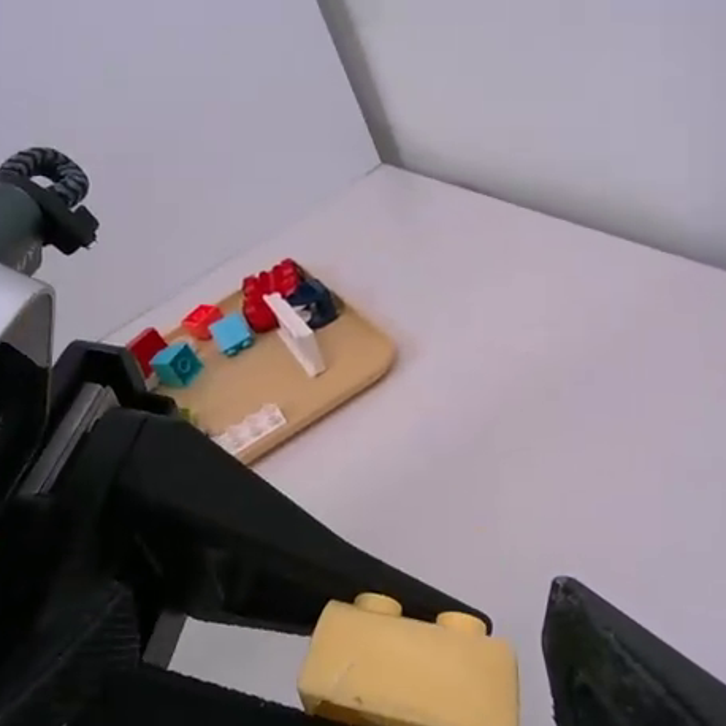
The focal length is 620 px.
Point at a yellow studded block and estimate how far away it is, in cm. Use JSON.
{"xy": [412, 674], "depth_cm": 9.4}
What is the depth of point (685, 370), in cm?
36.5
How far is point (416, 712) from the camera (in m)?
0.090
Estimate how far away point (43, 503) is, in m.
0.113
